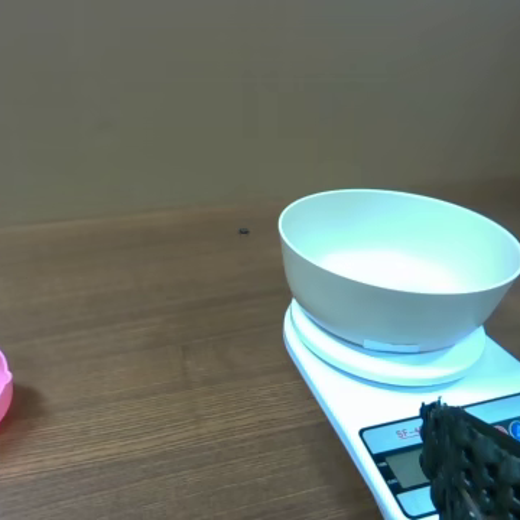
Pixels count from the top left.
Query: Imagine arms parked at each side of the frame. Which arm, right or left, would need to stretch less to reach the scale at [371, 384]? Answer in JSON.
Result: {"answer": "right"}
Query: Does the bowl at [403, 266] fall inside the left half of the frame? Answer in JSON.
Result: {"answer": "no"}
